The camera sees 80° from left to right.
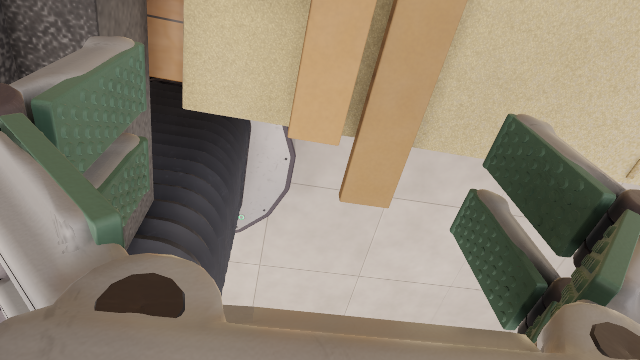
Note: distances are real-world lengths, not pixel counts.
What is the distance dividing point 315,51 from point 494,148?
284mm

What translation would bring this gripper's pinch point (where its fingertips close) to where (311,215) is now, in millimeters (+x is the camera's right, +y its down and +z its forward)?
(-35, 152, 1397)

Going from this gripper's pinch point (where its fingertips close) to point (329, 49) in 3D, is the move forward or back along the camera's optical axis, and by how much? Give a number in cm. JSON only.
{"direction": "forward", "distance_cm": 24.9}

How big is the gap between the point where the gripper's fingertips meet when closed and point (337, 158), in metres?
1.261

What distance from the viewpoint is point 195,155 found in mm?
698

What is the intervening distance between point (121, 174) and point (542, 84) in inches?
19.94

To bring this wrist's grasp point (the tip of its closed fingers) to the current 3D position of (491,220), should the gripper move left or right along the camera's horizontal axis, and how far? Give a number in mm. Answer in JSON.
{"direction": "right", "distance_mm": 55}

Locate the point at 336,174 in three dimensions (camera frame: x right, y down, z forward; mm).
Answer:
(62, -21, 1424)

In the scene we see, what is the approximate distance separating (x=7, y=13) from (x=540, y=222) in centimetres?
39.5

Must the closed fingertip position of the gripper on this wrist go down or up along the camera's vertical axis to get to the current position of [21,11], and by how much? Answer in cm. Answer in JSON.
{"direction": "up", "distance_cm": 12.4}

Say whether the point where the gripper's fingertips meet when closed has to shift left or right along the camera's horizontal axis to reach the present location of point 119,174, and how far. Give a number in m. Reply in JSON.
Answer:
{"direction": "left", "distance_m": 0.056}

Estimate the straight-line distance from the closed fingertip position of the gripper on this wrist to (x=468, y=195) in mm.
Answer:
56

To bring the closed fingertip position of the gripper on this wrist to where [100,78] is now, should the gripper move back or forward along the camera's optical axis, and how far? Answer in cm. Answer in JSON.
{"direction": "back", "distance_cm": 4.3}

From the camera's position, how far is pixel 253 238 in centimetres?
157.9

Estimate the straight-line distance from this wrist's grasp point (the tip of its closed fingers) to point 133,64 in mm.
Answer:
61

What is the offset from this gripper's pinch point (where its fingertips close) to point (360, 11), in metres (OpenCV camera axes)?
(0.038, -0.149, 0.231)

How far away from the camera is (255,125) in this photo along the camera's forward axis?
3.346 feet

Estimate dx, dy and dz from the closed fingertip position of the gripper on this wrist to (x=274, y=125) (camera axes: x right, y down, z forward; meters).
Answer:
(-0.123, -0.136, 0.894)

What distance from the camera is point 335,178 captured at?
1433 millimetres

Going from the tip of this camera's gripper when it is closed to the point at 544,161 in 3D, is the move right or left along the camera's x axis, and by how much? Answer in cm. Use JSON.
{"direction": "right", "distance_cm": 6.1}
